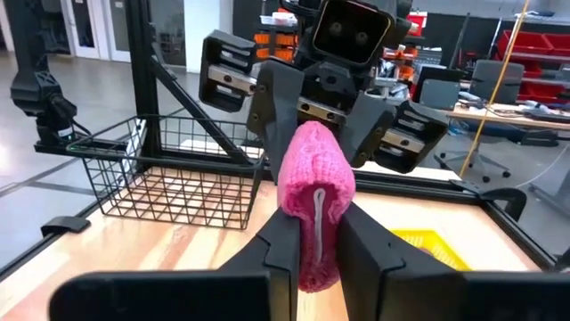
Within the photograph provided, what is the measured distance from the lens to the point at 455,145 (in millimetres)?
3243

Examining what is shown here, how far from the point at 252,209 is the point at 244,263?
487mm

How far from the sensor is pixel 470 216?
1.889ft

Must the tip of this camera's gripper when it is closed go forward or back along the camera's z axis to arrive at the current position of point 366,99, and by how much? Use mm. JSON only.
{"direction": "forward", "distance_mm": 90}

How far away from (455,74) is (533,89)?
1897 millimetres

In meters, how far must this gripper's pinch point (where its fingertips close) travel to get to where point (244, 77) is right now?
0.137

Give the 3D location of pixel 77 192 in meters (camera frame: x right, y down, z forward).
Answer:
(-1.570, 0.222, 2.135)

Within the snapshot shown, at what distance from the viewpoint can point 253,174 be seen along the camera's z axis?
0.644 m

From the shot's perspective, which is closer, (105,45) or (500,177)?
(500,177)

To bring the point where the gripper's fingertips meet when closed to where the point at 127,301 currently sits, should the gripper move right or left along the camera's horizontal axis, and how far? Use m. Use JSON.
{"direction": "left", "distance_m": 0.031}

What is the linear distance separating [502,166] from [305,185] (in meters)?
3.584

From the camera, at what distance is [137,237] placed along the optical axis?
44.2cm

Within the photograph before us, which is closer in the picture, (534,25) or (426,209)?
(426,209)

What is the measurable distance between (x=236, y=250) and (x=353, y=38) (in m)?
0.344

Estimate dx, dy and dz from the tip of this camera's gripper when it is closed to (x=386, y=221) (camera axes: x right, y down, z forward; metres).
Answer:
(0.177, 0.092, 0.429)

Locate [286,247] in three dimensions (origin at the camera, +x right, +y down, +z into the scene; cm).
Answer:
(0.0, 2.0, 6.8)

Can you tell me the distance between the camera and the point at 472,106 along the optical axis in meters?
2.083

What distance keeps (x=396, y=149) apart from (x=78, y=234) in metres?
0.471

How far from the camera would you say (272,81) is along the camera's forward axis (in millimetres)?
190

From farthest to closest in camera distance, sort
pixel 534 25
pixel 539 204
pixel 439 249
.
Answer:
pixel 534 25, pixel 539 204, pixel 439 249

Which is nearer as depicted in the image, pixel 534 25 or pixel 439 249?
pixel 439 249

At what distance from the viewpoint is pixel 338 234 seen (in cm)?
9.0

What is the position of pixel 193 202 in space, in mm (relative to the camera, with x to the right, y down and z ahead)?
(-177, 77, 545)

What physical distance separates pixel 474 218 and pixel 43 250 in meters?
0.738

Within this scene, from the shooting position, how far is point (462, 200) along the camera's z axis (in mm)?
614

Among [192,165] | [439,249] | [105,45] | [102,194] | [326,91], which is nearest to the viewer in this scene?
[326,91]

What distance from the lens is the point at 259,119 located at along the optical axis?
205 mm
